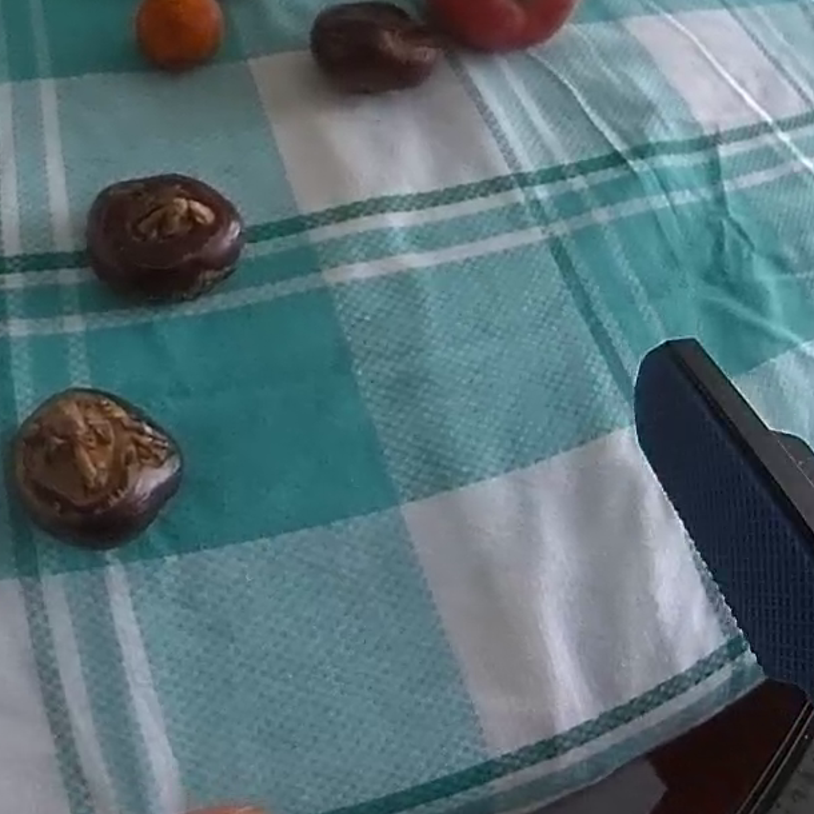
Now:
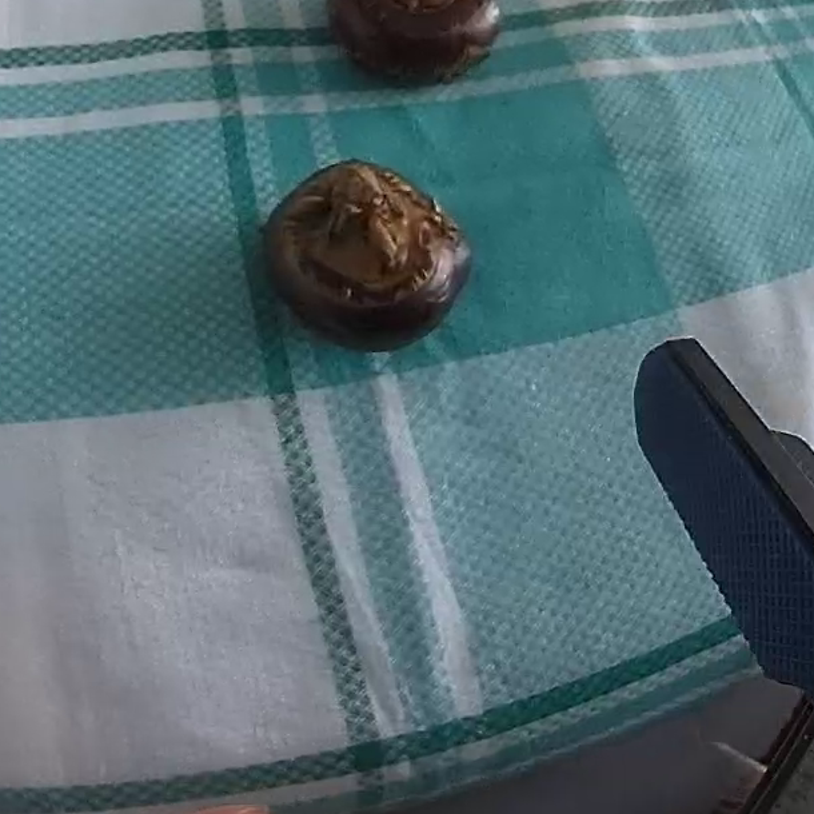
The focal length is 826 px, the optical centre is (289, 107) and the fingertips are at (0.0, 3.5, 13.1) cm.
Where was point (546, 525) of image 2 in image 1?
[255, 694]
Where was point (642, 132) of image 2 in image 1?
[383, 335]
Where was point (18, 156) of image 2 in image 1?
out of view
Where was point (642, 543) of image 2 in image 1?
[350, 713]
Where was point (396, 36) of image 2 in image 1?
[134, 267]
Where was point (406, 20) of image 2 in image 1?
[143, 252]
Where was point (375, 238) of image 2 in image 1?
[79, 464]
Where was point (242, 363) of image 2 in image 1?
out of view
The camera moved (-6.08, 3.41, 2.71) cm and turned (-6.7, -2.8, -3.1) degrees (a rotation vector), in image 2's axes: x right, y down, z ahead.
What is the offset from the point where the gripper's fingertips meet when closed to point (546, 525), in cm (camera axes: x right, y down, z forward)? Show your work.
In image 1: (255, 694)
Lens distortion: too large to triangulate
Estimated depth ≈ 15.1 cm
Right of the camera ≈ 5.4 cm
Down from the camera ≈ 8.7 cm
Offset = (right, down, depth) − fingertips = (5.4, 8.7, 15.1) − (0.0, 3.5, 13.1) = (5.4, 5.2, 2.0) cm
If I closed now, would that point be between the fingertips? no
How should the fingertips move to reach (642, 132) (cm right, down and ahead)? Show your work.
In image 1: (383, 335)
Lens distortion: too large to triangulate
Estimated depth ≈ 21.4 cm
Right of the camera ≈ 9.8 cm
Down from the camera ≈ 0.7 cm
Offset = (right, down, depth) − fingertips = (9.8, 0.7, 21.4) − (0.0, 3.5, 13.1) = (9.8, -2.8, 8.3) cm
If I closed now, would that point be between the fingertips? no
